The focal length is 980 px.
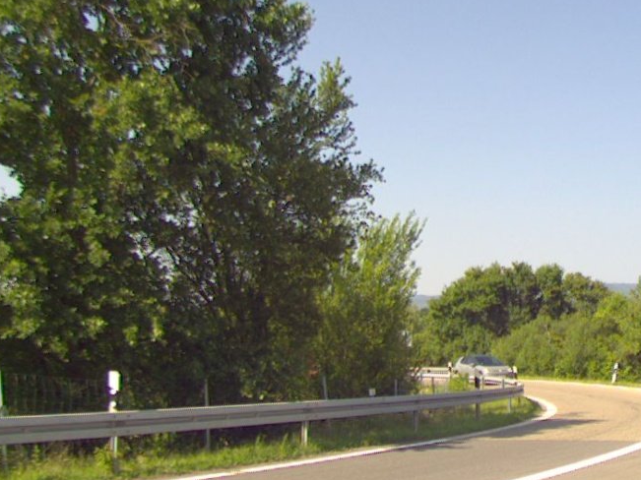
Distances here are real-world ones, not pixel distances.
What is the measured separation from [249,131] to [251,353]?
4187 mm

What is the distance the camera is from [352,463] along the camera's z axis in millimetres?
13447

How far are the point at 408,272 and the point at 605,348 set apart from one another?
129 ft

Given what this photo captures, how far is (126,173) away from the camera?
16.5m

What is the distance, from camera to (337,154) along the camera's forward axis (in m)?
19.9

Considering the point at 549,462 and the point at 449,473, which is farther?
the point at 549,462

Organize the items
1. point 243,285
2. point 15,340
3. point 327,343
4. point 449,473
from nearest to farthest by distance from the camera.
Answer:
point 449,473
point 15,340
point 243,285
point 327,343

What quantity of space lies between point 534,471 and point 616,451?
2777 mm

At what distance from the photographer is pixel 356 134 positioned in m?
19.1

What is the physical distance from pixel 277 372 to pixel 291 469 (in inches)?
171

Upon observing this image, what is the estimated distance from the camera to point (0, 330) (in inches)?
636

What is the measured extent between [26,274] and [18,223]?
0.72 metres

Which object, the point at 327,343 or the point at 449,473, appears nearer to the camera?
the point at 449,473

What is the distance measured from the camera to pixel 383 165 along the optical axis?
65.4 feet

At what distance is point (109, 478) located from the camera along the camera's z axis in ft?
40.4

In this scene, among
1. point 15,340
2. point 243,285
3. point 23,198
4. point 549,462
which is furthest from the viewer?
point 243,285

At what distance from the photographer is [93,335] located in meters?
17.4

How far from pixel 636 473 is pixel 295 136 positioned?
9.47 metres

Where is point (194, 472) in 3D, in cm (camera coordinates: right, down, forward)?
(-164, 297, 1304)

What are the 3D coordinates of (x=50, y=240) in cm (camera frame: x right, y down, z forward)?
(-392, 4, 1529)

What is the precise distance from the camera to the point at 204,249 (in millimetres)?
17382

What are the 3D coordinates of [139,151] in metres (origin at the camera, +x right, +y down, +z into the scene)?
(-2.33, -1.08, 13.55)
